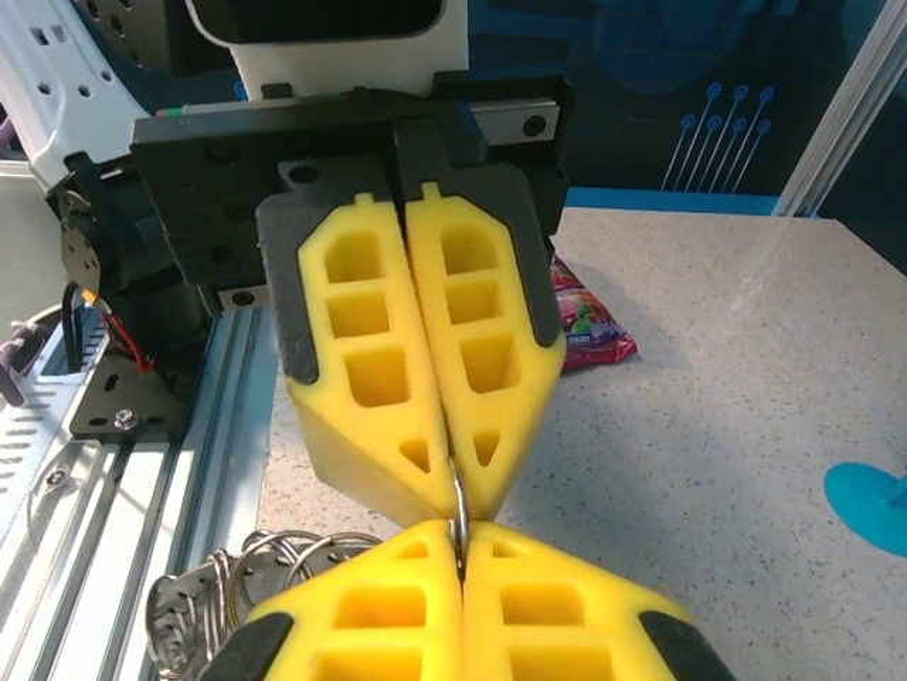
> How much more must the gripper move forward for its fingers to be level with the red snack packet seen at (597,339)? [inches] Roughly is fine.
14 inches
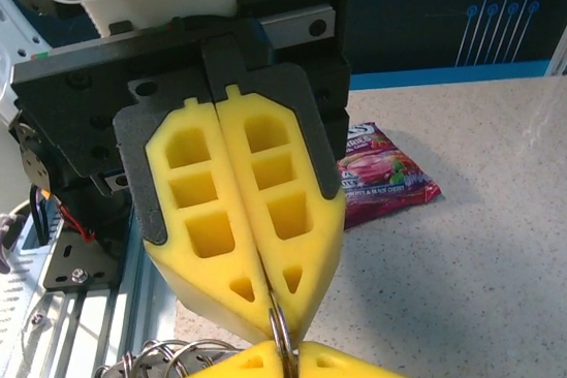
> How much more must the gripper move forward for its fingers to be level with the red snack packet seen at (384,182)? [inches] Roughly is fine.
14 inches
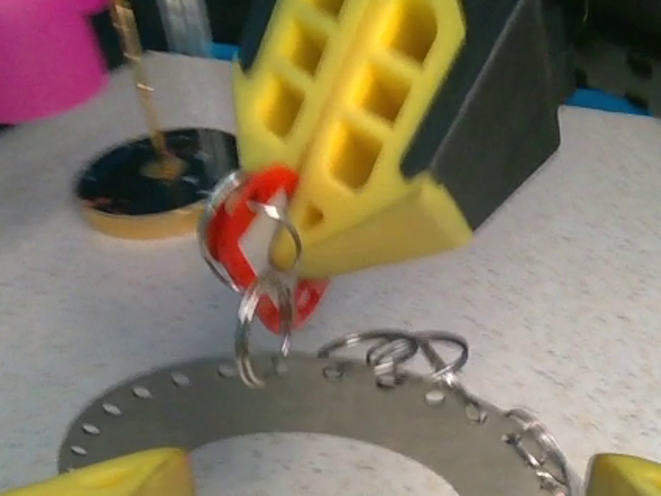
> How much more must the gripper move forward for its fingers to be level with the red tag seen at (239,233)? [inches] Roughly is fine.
1 inch
